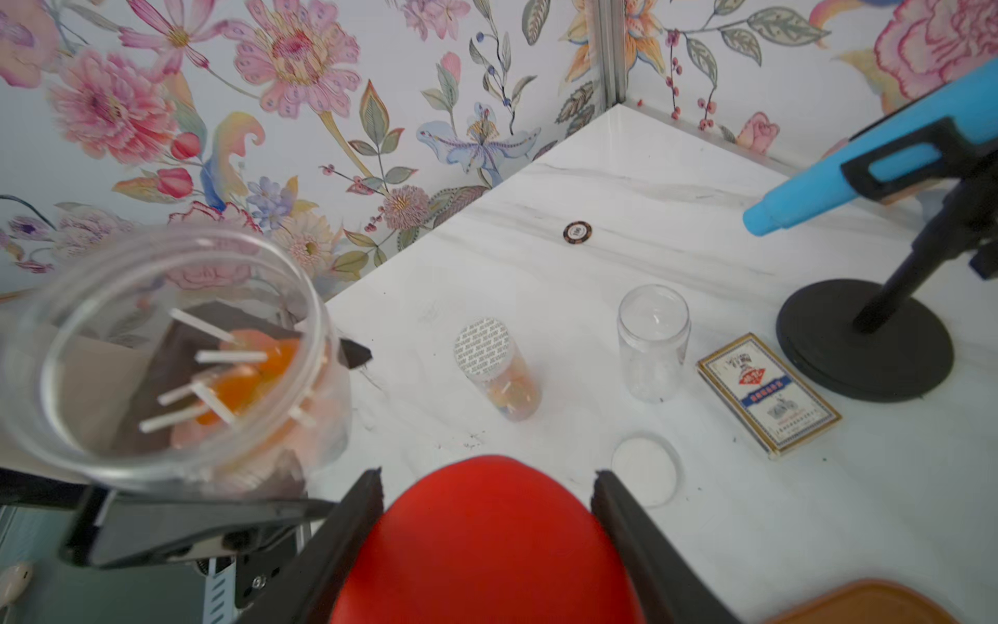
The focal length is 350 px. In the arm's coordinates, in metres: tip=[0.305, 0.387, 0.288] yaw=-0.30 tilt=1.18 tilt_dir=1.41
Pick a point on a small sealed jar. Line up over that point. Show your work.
Small sealed jar: at (499, 373)
Spot straight below the gripper: (489, 498)
Gap right in the picture ≈ -0.044 m (measured in the arm's xy plane; from this camera angle, the point appears right of the landing spot)
Gap up in the picture ≈ 0.127 m
Picture right, in the arm's axes = (cos(yaw), sin(yaw)) = (cos(-0.30), sin(-0.30)) = (0.955, -0.296)
Picture up, in the arm's axes = (-sin(yaw), cos(yaw)) = (0.296, 0.955)
Move = gap right × picture right + gap up × picture up = -0.044 × (0.955, -0.296) + 0.127 × (0.296, 0.955) = (-0.004, 0.134) m
Target = tip + move = (0.305, 0.387) + (-0.004, 0.134) = (0.301, 0.521) m
Distance to move = √((-0.004)² + 0.134²) = 0.134 m
Lined up already (within 0.02 m)? 0.134 ≥ 0.02, so no
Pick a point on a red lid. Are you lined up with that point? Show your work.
Red lid: at (486, 539)
Spot straight below the gripper: (489, 498)
Gap right in the picture ≈ 0.004 m
Gap up in the picture ≈ -0.010 m
Picture right, in the arm's axes = (cos(yaw), sin(yaw)) = (cos(-0.30), sin(-0.30)) = (0.955, -0.296)
Picture up, in the arm's axes = (-sin(yaw), cos(yaw)) = (0.296, 0.955)
Move = gap right × picture right + gap up × picture up = 0.004 × (0.955, -0.296) + (-0.010) × (0.296, 0.955) = (0.001, -0.011) m
Target = tip + move = (0.305, 0.387) + (0.001, -0.011) = (0.306, 0.376) m
Distance to move = √(0.001² + (-0.011)²) = 0.011 m
Lined up (within 0.02 m)? 0.011 < 0.02, so yes
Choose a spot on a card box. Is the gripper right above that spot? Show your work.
Card box: at (765, 394)
Spot straight below the gripper: (489, 498)
Gap right in the picture ≈ 0.174 m
Gap up in the picture ≈ 0.115 m
Picture right, in the arm's axes = (cos(yaw), sin(yaw)) = (cos(-0.30), sin(-0.30)) = (0.955, -0.296)
Picture up, in the arm's axes = (-sin(yaw), cos(yaw)) = (0.296, 0.955)
Move = gap right × picture right + gap up × picture up = 0.174 × (0.955, -0.296) + 0.115 × (0.296, 0.955) = (0.200, 0.058) m
Target = tip + move = (0.305, 0.387) + (0.200, 0.058) = (0.505, 0.445) m
Distance to move = √(0.200² + 0.058²) = 0.208 m
Lined up (within 0.02 m)? 0.208 ≥ 0.02, so no
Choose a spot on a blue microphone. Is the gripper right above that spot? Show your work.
Blue microphone: at (816, 196)
Spot straight below the gripper: (489, 498)
Gap right in the picture ≈ 0.200 m
Gap up in the picture ≈ 0.180 m
Picture right, in the arm's axes = (cos(yaw), sin(yaw)) = (cos(-0.30), sin(-0.30)) = (0.955, -0.296)
Picture up, in the arm's axes = (-sin(yaw), cos(yaw)) = (0.296, 0.955)
Move = gap right × picture right + gap up × picture up = 0.200 × (0.955, -0.296) + 0.180 × (0.296, 0.955) = (0.244, 0.113) m
Target = tip + move = (0.305, 0.387) + (0.244, 0.113) = (0.549, 0.500) m
Distance to move = √(0.244² + 0.113²) = 0.269 m
Lined up (within 0.02 m)? 0.269 ≥ 0.02, so no
